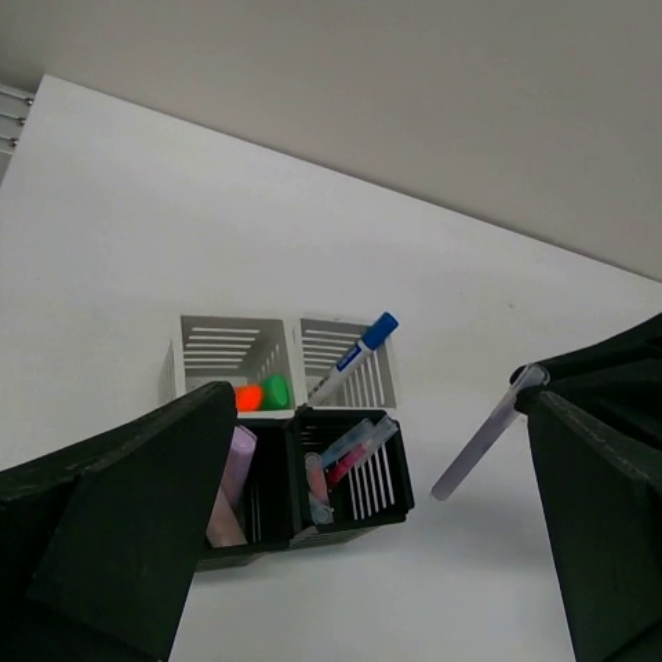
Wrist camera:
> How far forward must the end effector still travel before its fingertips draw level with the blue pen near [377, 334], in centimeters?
Counting only the direction the gripper points, the blue pen near [377, 334] is ahead of the jaw tips by 20.2 centimeters.
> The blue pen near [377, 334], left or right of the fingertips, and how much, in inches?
The side offset from the fingertips to the blue pen near [377, 334] works out to 0.6 inches left.
